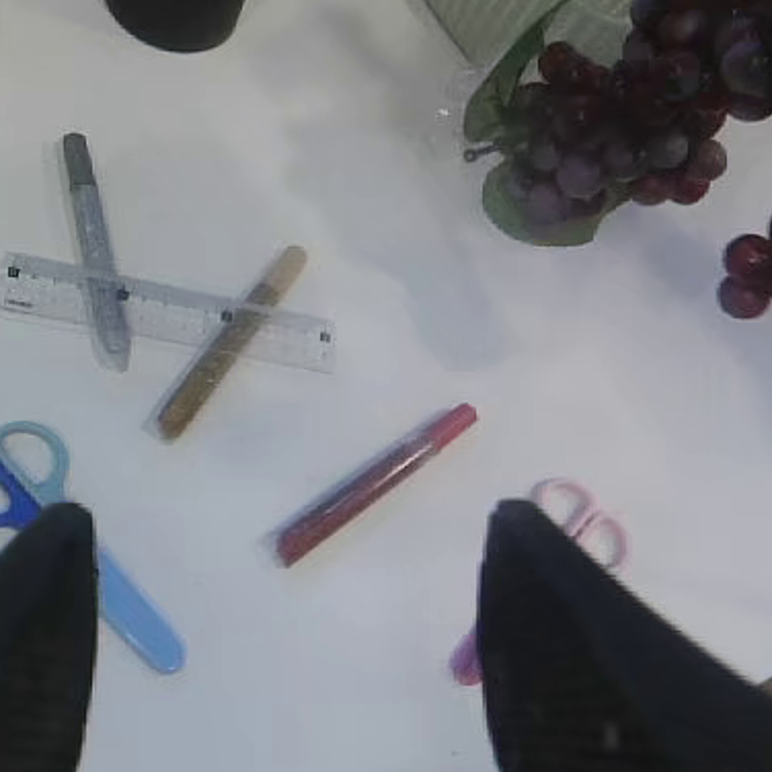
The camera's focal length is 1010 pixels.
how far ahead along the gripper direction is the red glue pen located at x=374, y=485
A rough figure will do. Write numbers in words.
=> Thirty centimetres
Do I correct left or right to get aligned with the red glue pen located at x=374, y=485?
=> Right
